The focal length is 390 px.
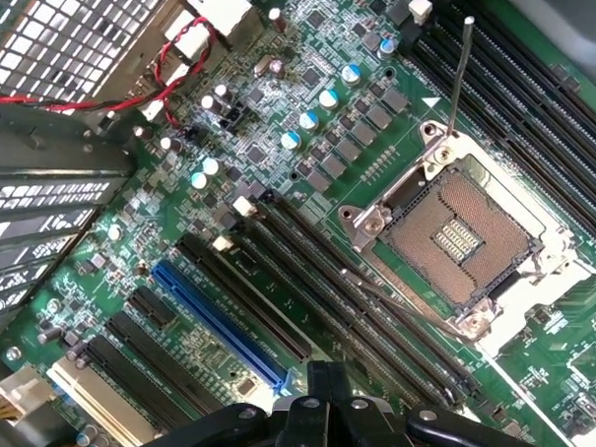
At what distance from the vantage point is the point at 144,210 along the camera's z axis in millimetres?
207

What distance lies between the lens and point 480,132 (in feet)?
0.606

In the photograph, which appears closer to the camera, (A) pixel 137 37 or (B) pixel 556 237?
(A) pixel 137 37

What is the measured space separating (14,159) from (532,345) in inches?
9.47

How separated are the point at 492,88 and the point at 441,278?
3.62 inches

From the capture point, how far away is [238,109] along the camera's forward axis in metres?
0.187

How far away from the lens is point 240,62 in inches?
7.54

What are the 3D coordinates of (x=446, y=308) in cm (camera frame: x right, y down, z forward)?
(7.5, 4.3, 19.6)

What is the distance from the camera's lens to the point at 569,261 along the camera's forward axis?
7.31 inches

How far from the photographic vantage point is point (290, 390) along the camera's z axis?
197 mm

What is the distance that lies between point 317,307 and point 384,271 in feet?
0.131

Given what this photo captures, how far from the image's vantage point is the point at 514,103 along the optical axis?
7.03 inches

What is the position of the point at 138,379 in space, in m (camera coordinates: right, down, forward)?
(-0.089, 0.088, 0.214)

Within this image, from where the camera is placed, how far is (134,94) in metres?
0.182

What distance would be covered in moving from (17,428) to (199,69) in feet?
0.725

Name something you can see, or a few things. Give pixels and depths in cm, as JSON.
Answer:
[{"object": "open CPU socket", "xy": [458, 236], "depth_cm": 19.1}]

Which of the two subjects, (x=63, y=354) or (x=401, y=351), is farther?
(x=63, y=354)

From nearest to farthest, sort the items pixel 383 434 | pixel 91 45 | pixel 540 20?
pixel 383 434 < pixel 91 45 < pixel 540 20
